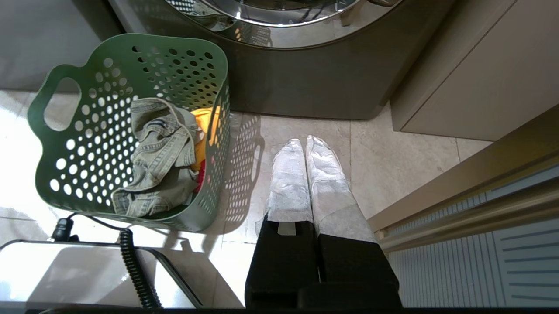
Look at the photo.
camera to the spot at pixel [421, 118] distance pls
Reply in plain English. In camera coordinates, the spot at pixel [421, 118] has a depth of 786 millimetres.
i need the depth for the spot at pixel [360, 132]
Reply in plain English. The depth of the spot at pixel [360, 132] is 868 millimetres.
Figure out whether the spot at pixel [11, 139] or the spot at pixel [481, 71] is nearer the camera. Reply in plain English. From the camera's viewpoint, the closer of the spot at pixel [481, 71] and the spot at pixel [11, 139] is the spot at pixel [481, 71].
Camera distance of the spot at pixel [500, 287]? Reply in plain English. In this image, the depth of the spot at pixel [500, 287] is roughly 296 millimetres.
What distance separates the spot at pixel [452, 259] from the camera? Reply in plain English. Along the camera's viewing axis, the spot at pixel [452, 259] is 380 millimetres out.
